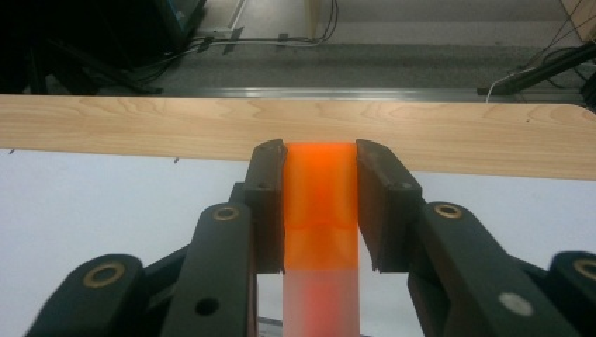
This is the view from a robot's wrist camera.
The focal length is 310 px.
farther target (the orange-capped tube at pixel 319,204, the wooden strip at pixel 141,127):
wooden strip
farther target (the surface at 276,70, the surface at 149,207):
surface at 276,70
farther target (the surface at 461,18, the surface at 326,200):
surface at 461,18
